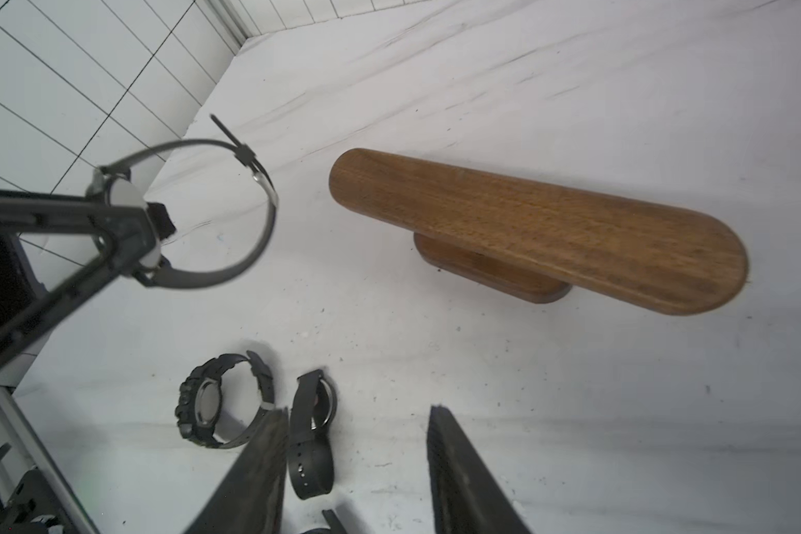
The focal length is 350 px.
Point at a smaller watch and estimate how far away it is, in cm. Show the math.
Position in the image: (201, 400)
Edge pixels: (176, 407), (273, 395)
Size in pixels = √((273 − 176)² + (407 − 395)²) = 98 px
Real size ≈ 8.4 cm
Distance from the camera = focal length × real size / size in pixels = 350 × 8.4 / 98 = 30.0 cm
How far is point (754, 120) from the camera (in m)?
0.256
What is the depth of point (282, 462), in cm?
7.9
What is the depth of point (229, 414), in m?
0.336
